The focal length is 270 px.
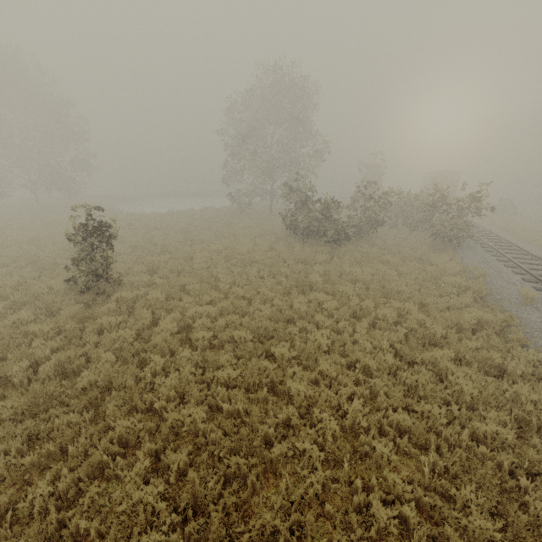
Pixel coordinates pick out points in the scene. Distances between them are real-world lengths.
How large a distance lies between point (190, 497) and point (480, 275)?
13925 mm

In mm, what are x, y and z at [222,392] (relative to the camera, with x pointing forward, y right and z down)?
(5848, -1051, 2622)

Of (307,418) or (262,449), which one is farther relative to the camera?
(307,418)

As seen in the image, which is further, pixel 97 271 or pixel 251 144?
pixel 251 144

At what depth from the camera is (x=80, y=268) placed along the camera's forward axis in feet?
31.3

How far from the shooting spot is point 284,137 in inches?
1053

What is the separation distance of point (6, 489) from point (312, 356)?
5963 mm

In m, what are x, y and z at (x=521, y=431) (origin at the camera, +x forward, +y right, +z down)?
(5.49, 5.07, 3.25)

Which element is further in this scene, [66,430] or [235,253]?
[235,253]

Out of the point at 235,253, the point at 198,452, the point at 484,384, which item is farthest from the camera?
the point at 235,253

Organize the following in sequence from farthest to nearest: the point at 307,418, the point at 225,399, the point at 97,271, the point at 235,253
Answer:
the point at 235,253, the point at 97,271, the point at 225,399, the point at 307,418

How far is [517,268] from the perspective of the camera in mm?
13094

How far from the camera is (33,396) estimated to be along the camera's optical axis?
5.80 m

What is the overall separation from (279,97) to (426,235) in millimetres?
18517

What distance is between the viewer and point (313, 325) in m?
8.65

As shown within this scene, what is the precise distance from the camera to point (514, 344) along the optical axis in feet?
24.7

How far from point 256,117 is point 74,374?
26.0 metres

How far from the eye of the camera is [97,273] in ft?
32.1

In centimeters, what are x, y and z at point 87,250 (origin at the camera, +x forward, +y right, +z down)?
(982, -664, -75)

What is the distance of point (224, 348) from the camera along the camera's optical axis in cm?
755
